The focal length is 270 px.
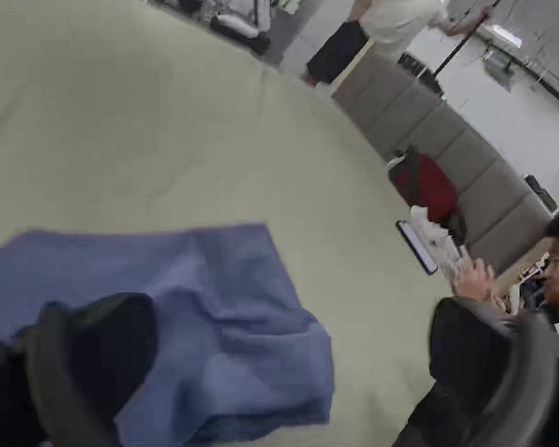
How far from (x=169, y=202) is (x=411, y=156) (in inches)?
31.46

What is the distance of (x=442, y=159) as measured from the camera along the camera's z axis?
0.820 m

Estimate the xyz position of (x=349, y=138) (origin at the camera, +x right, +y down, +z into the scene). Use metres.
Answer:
(0.251, -0.301, 0.890)

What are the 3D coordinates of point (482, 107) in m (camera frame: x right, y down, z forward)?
(4.624, -2.428, 4.423)

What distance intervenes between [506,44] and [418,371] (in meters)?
7.266

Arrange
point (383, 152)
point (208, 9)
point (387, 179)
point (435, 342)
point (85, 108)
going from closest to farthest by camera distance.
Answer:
point (435, 342)
point (85, 108)
point (387, 179)
point (383, 152)
point (208, 9)

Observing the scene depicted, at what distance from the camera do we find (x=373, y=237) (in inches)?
20.08

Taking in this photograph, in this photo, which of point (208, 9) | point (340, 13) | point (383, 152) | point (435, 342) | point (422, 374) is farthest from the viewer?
point (208, 9)

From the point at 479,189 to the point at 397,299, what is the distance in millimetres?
613

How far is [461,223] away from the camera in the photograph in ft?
2.427

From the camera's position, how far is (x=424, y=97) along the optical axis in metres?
0.853

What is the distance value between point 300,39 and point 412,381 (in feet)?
10.740

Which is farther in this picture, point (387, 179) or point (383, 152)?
point (383, 152)

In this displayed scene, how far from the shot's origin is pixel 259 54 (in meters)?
2.485

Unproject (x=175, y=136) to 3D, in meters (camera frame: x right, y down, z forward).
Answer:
(-0.142, -0.113, 0.330)

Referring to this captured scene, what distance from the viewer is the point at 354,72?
1.103 meters

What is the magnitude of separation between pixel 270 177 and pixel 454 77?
7.029 meters

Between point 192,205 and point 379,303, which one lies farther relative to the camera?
point 379,303

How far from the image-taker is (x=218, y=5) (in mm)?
2732

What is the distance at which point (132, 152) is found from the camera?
0.265 metres

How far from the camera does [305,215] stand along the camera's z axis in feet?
1.334

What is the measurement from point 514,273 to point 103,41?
4.045ft

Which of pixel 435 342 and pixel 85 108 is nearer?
pixel 435 342
